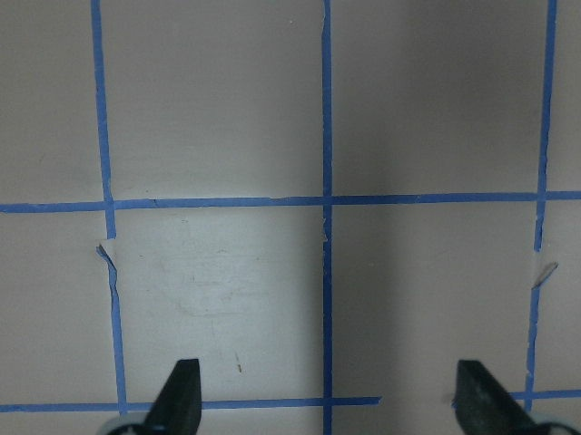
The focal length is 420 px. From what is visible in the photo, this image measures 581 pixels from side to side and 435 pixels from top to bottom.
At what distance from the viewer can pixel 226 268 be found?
0.477 m

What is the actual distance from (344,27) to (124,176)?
286mm

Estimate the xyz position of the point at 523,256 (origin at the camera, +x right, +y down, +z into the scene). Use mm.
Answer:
(264, 42, 482)

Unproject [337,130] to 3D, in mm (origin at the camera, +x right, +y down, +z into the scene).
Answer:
(48, -98, 460)

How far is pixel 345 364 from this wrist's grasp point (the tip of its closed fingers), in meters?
0.356

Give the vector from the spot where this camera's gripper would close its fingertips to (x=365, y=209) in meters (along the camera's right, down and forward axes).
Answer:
(0.069, -0.068, 0.311)

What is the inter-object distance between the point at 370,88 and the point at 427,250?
19.2 centimetres

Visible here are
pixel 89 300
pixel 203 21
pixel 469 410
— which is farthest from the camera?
pixel 89 300

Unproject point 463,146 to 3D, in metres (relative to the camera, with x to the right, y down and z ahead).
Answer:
(0.188, -0.081, 0.465)

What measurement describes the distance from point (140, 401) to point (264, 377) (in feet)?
0.489

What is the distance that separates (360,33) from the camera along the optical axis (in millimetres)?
447

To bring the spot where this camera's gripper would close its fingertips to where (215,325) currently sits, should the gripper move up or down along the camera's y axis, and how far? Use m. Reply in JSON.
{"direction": "down", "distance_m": 0.066}

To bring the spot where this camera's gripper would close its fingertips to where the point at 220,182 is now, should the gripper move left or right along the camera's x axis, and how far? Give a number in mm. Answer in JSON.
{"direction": "left", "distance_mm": 93}

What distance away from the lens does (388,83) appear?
1.492 ft

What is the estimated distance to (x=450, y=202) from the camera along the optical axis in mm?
473

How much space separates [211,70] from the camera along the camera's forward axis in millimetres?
449

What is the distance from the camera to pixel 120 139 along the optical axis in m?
0.456

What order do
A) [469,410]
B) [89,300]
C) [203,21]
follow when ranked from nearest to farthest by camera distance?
1. [469,410]
2. [203,21]
3. [89,300]

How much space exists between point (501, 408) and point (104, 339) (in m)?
0.468

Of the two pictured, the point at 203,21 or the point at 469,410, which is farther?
the point at 203,21

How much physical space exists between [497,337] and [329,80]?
0.355 meters

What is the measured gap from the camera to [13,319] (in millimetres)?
479

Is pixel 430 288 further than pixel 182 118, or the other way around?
pixel 430 288

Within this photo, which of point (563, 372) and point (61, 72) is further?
point (563, 372)

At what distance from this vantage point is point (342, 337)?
490mm

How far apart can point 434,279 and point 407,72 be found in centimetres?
23.4

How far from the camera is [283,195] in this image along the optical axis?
46.8cm
